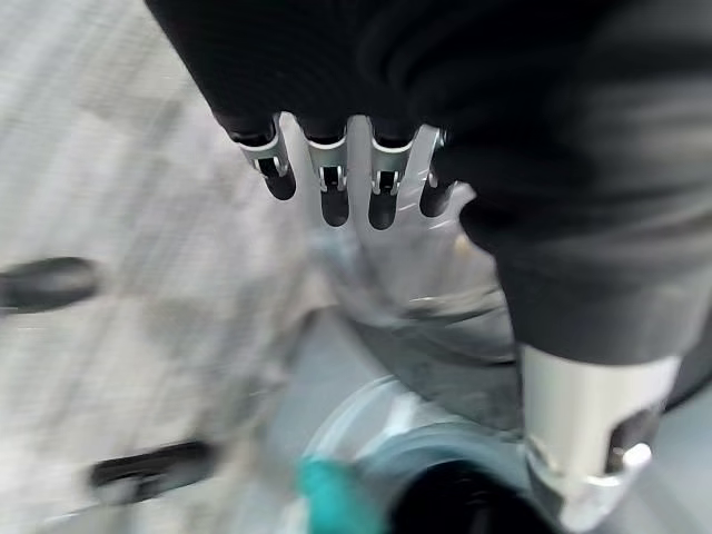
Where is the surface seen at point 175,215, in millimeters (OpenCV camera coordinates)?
(-286, -112, 524)

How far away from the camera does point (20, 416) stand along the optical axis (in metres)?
0.446

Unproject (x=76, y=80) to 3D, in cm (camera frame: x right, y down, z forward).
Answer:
(-38.2, -27.7, 45.4)

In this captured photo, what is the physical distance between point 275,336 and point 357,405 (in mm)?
240

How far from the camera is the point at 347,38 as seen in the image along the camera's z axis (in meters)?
0.060

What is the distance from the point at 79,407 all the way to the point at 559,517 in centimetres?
60.2

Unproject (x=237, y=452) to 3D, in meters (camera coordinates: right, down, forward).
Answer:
(-0.212, 0.274, 0.581)

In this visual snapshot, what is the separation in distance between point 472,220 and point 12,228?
60.3cm

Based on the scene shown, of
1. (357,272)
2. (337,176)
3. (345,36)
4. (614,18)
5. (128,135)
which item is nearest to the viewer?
(614,18)

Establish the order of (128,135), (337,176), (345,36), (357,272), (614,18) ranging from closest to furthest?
(614,18) < (345,36) < (337,176) < (357,272) < (128,135)

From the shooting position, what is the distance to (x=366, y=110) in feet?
0.263

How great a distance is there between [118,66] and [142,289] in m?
0.313

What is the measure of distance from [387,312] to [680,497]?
0.234 m

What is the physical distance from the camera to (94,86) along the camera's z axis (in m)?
0.464

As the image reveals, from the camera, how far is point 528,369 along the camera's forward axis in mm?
68

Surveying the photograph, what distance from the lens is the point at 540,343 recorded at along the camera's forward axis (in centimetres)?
6.2

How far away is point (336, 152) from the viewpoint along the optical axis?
0.147 metres

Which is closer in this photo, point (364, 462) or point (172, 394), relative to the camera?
point (364, 462)

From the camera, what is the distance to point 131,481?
48.6 cm

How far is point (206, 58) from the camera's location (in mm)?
73

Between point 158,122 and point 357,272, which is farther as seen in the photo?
point 158,122

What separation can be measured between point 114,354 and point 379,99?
57.0 cm

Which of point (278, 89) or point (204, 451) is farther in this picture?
point (204, 451)
